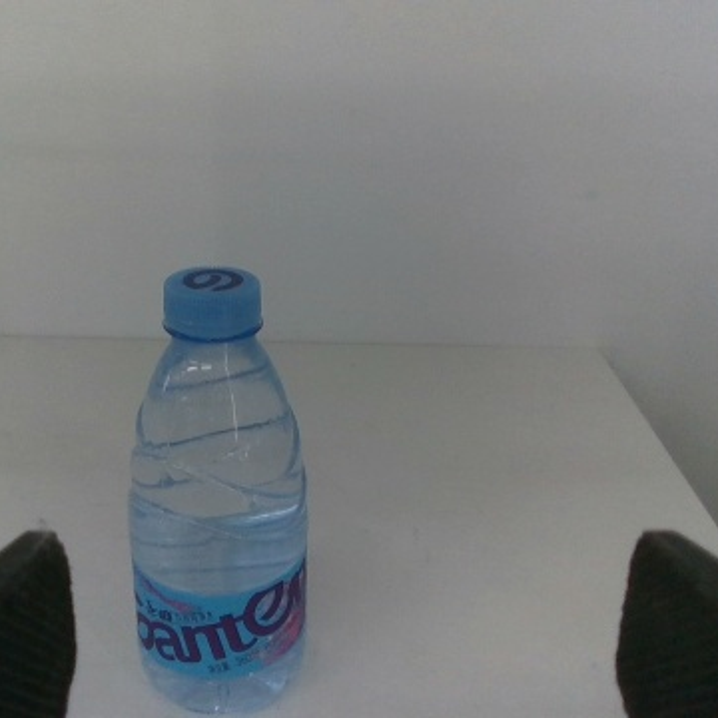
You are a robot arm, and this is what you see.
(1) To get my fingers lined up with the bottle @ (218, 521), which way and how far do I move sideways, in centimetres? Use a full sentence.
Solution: Lining my fingers up with the bottle @ (218, 521) takes a sideways move of 3.6 centimetres to the left.
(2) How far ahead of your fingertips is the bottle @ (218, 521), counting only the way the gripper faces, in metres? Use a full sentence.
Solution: The remaining forward travel before the fingers are even with the bottle @ (218, 521) is 0.175 metres.
